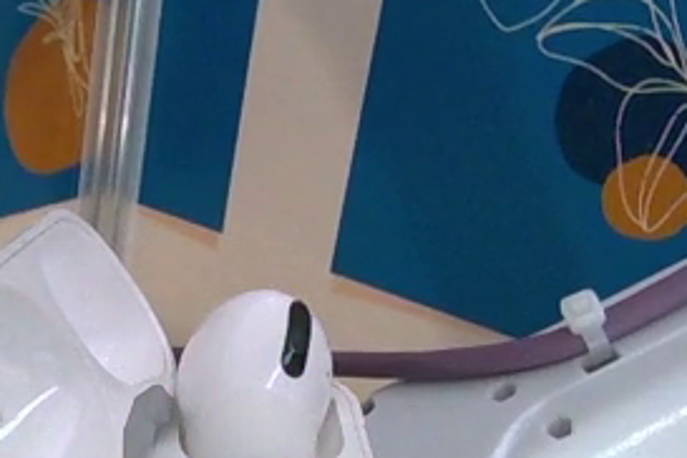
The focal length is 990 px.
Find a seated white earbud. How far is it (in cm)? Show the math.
Pixel: (257, 363)
Edges: (177, 381), (330, 381)
Size in the image = 330 - 177 = 153 px
Physical size ≈ 1.4 cm
Depth = focal length * physical size / size in the image = 990 * 1.4 / 153 = 9.1 cm
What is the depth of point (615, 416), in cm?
20.5
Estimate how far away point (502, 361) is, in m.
0.233
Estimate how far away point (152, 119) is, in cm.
91.2
